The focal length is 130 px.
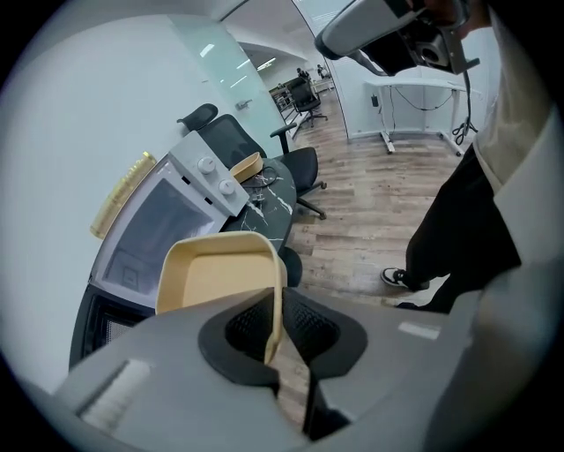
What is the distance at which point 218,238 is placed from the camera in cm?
14.2

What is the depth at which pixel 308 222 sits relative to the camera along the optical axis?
1.176m

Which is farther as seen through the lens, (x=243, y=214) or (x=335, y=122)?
(x=335, y=122)

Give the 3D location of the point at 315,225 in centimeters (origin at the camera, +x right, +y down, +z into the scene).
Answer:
(30.2, 0.9, 113.5)

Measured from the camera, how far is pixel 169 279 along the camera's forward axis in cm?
14.7

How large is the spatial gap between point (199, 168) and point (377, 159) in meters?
1.708

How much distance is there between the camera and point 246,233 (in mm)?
133

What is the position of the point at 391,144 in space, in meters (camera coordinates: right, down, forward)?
(1.298, -0.936, 1.141)

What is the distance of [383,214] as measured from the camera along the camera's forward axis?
89.6 centimetres

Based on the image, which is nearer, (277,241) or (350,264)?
(277,241)

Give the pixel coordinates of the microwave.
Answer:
(164, 220)

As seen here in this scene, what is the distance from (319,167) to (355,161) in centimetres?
44.0

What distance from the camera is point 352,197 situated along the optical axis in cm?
111.2

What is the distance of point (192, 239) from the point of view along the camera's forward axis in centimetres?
15.1

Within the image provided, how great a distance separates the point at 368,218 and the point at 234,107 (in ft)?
5.324

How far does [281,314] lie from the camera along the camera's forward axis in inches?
3.88

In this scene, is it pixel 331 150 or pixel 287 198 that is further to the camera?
pixel 331 150

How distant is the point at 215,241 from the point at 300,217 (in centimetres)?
114.5
